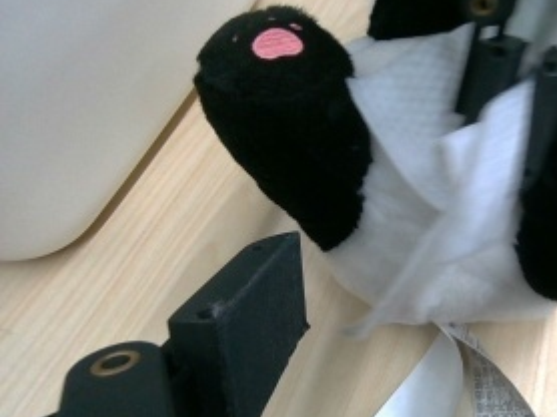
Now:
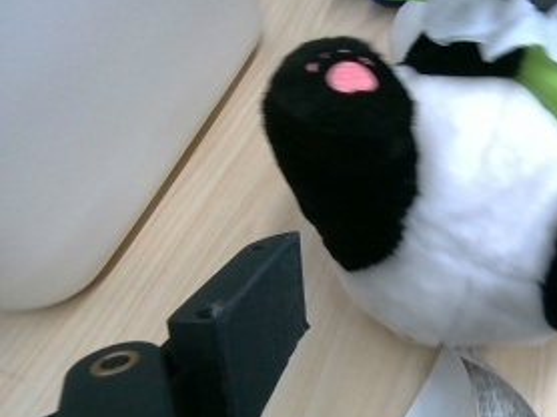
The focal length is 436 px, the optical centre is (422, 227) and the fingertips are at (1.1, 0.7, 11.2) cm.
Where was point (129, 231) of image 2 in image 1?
[122, 184]
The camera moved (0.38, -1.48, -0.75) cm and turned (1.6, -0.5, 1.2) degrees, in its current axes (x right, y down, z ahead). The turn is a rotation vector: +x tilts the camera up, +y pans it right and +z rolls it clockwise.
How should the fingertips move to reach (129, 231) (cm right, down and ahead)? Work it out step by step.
Same point in image 1: (122, 184)
Lens distortion: small
With the camera's turn undone = (122, 184) rotated by (-1.6, 0.5, -1.2) degrees = (128, 203)
Parallax in y = 203 - 231 = -28 px
Pixels from centre = 203 - 227 = -24 px
Depth = (focal length * move down - pixels from centre * move ahead) / parallax = (436 * (-1.48) - (-24) * (-0.75)) / (-28) = (-645.28 - 18) / (-28) = -663.28 / (-28) = 23.7 cm
Right of the camera: about -16.1 cm
Down from the camera: about 0.2 cm
From the fingertips = (right, down, depth) - fingertips = (-16.1, 0.2, 23.7) - (1.1, 0.7, 11.2) = (-17.2, -0.5, 12.5) cm
Between the fingers? no
